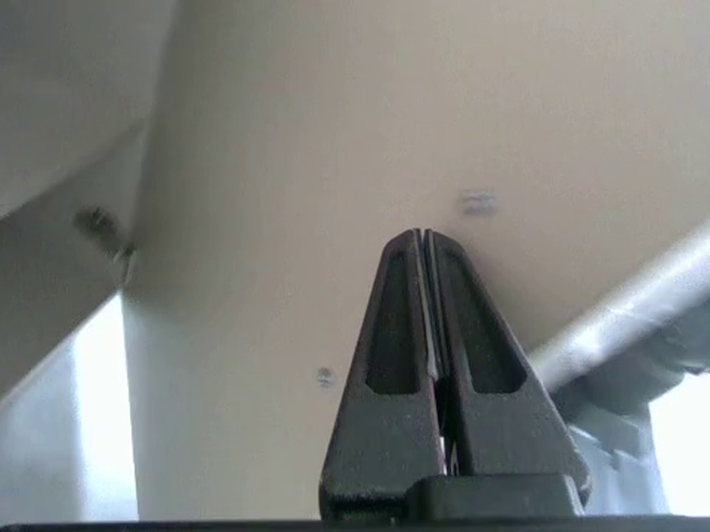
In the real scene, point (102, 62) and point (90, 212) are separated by 18 centimeters, point to point.
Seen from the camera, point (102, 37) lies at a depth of 42 centimeters.
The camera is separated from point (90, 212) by 55 centimeters.
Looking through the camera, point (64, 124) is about 43 centimeters away.
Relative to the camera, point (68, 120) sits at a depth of 44 centimeters.
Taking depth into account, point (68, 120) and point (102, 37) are 8 centimeters apart.
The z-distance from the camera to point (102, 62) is 43 centimeters.
